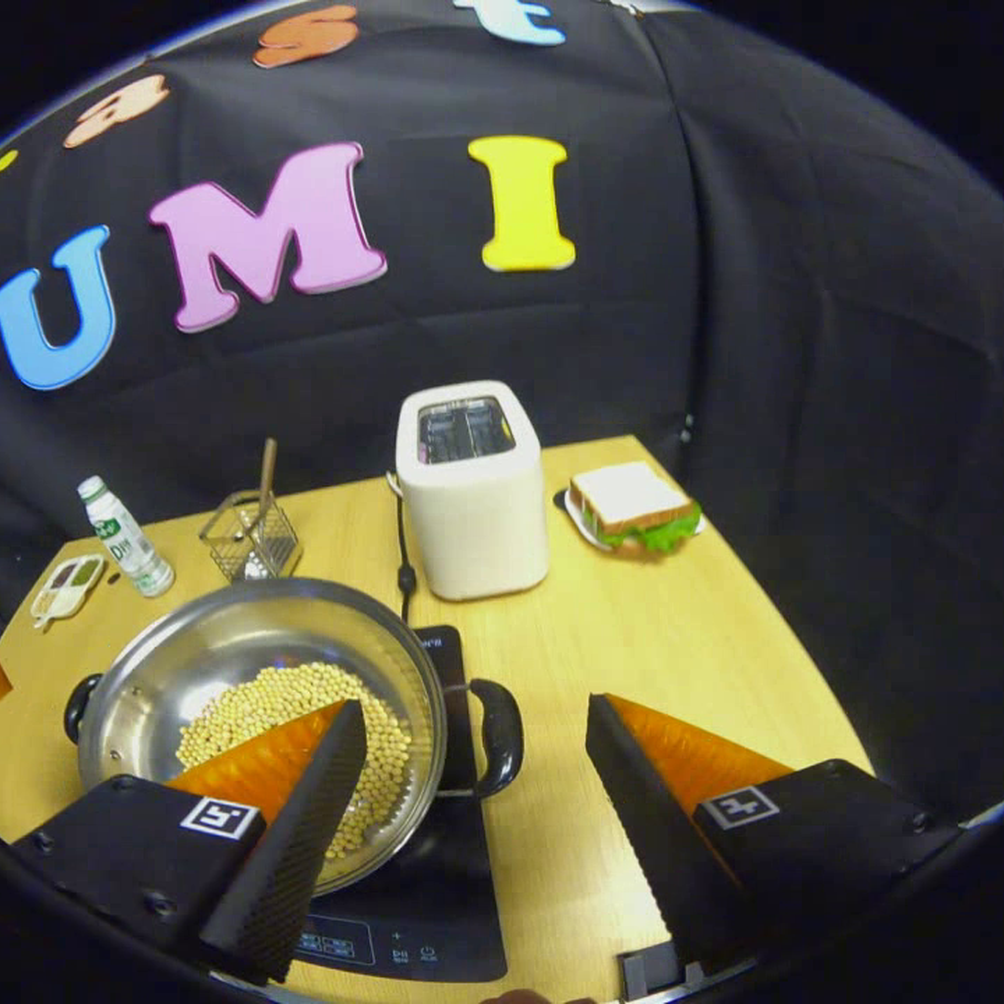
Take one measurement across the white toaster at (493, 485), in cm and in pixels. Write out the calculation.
Actual span ≈ 11.4 cm
Opposite edges: (405, 500), (542, 478)
Span in pixels = √((542 − 405)² + (500 − 478)²) = 139 px
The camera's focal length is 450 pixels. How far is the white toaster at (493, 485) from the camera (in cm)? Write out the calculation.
Depth = focal length × actual span ÷ span in pixels = 450 × 11.4 ÷ 139 = 36.9 cm
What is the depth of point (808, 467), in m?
0.66
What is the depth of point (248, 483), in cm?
79.8
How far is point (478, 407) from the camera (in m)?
0.49
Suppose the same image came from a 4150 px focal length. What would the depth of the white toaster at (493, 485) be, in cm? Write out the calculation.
Depth = focal length × actual span ÷ span in pixels = 4150 × 11.4 ÷ 139 = 340.4 cm
